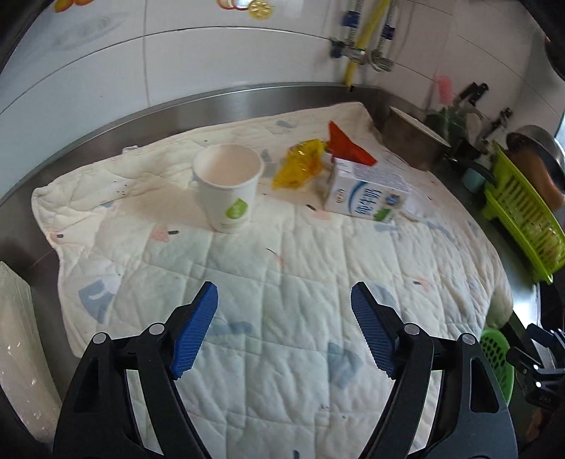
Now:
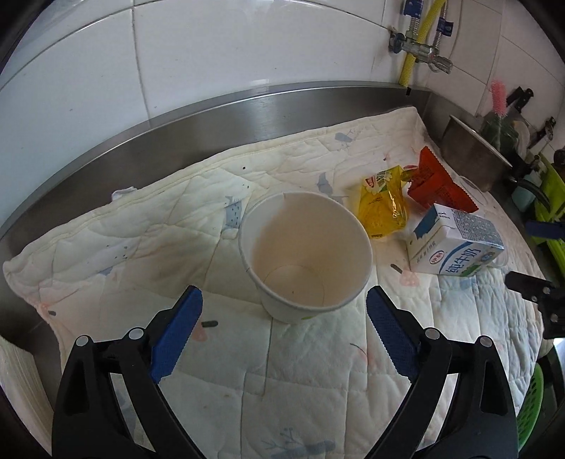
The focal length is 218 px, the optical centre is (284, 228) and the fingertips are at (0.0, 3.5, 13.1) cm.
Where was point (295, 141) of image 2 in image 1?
[242, 125]
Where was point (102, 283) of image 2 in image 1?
[103, 213]
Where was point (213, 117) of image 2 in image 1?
[189, 107]
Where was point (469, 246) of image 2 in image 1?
[366, 186]
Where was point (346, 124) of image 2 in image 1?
[287, 114]
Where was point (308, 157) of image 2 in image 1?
[253, 137]
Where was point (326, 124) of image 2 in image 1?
[271, 114]
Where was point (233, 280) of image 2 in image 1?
[192, 209]
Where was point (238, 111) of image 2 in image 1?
[206, 104]
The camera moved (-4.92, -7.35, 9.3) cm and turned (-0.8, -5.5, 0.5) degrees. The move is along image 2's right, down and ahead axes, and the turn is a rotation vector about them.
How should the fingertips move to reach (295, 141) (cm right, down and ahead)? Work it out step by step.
Match in image 1: (242, 125)
Lens distortion: too large to triangulate
Depth ≈ 23.7 cm
Right of the camera ≈ 1.2 cm
Down from the camera ≈ -9.9 cm
Offset = (right, down, depth) - fingertips = (1.2, -9.9, 23.7) - (0.0, 3.5, 13.1) = (1.2, -13.4, 10.6) cm
Between the fingers? no
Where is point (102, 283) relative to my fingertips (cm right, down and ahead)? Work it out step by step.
Match in image 1: (103, 213)
Lens distortion: too large to triangulate
Depth ≈ 14.9 cm
Right of the camera ≈ -17.4 cm
Down from the camera ≈ 5.3 cm
Offset = (right, down, depth) - fingertips = (-17.4, 5.3, 14.9) - (0.0, 3.5, 13.1) = (-17.4, 1.8, 1.8) cm
Between the fingers? no
